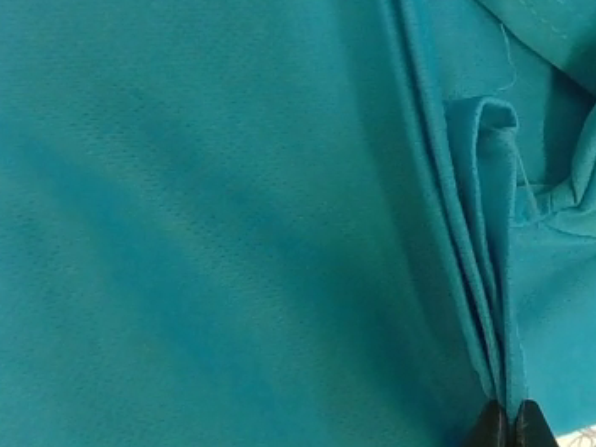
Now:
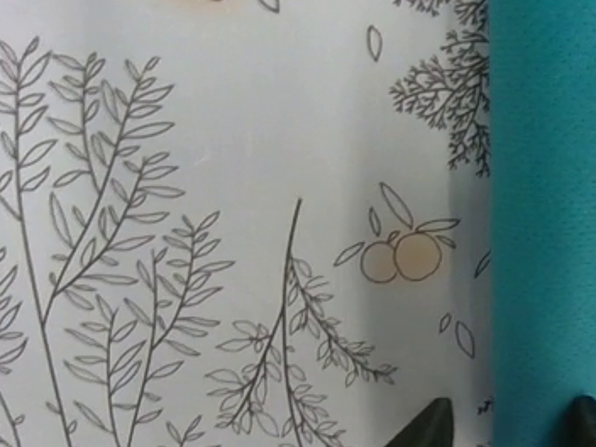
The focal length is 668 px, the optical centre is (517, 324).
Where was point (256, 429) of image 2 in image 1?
out of view
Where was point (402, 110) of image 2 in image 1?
out of view
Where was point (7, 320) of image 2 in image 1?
out of view
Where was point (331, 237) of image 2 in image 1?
out of view
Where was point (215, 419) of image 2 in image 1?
out of view
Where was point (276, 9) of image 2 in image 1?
out of view
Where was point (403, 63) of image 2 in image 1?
out of view
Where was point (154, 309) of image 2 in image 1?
out of view
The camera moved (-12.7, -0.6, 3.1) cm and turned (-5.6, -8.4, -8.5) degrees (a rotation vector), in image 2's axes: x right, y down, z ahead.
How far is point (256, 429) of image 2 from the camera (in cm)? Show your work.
In image 1: out of view, so can't triangulate
Estimated depth ≈ 14.4 cm
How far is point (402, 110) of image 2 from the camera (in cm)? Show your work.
In image 1: out of view, so can't triangulate
Estimated depth ≈ 12.4 cm
